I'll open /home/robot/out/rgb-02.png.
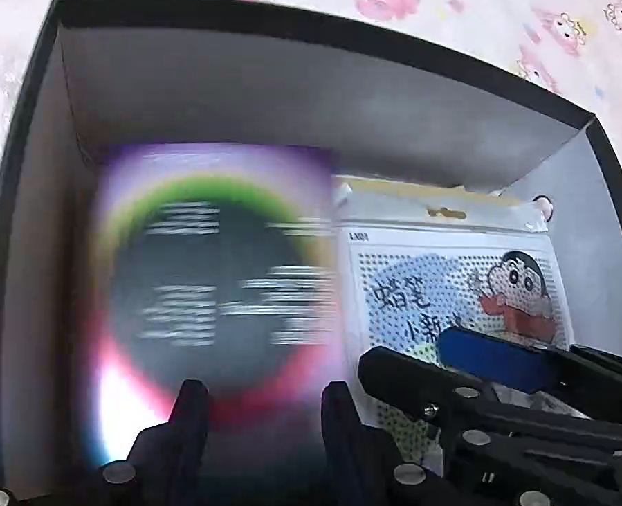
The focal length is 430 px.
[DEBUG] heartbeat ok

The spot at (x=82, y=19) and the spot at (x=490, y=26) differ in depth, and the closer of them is the spot at (x=82, y=19).
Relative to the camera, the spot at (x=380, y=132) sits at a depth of 191mm.
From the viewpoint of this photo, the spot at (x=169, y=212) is 137mm away.
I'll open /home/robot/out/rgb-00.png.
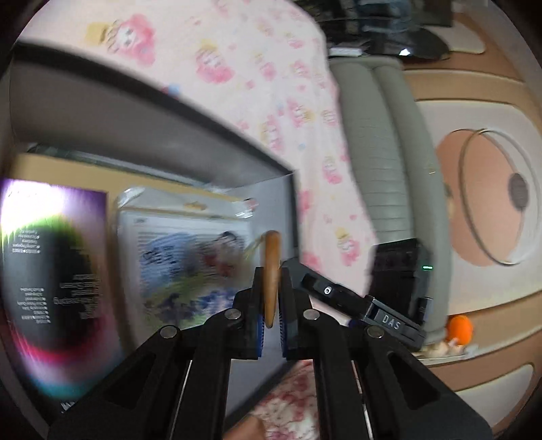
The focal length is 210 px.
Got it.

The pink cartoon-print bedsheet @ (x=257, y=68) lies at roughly 358mm from the camera.
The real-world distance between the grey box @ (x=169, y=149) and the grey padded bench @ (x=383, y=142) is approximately 964mm.
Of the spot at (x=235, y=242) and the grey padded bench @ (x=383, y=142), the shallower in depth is the spot at (x=235, y=242).
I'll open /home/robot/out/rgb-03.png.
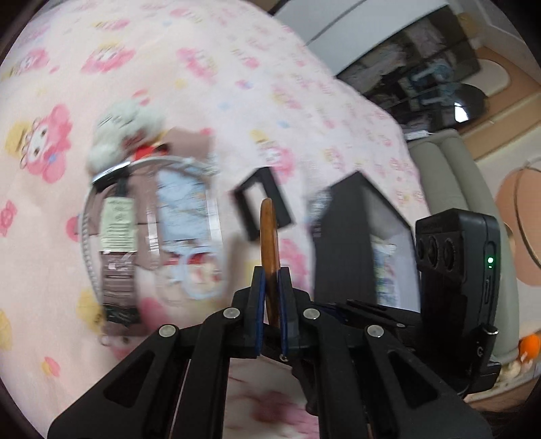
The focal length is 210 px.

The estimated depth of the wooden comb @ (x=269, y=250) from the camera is 126mm.
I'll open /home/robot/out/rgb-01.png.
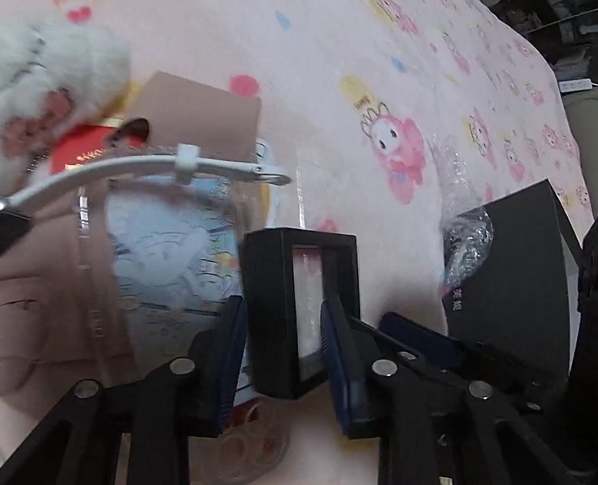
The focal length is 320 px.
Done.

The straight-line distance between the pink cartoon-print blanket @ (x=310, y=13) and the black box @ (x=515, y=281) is 260mm.
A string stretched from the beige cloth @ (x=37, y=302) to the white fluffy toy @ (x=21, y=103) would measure 68mm.
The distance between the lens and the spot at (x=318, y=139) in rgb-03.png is 462mm.
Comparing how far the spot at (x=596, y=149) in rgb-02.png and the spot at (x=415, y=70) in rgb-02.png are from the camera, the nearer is the spot at (x=415, y=70) in rgb-02.png.
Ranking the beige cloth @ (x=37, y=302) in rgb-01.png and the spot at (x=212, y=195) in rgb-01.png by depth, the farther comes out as the spot at (x=212, y=195) in rgb-01.png.
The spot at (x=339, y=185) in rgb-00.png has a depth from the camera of 556mm.
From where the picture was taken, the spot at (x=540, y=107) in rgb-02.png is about 184mm away.
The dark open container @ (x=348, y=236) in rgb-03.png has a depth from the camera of 288mm.
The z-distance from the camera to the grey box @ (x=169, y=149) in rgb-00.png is 155mm.
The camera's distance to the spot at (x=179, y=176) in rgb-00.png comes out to 195mm.
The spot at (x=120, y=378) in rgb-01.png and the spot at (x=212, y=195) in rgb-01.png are 77mm apart.
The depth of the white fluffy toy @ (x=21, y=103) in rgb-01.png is 69mm.
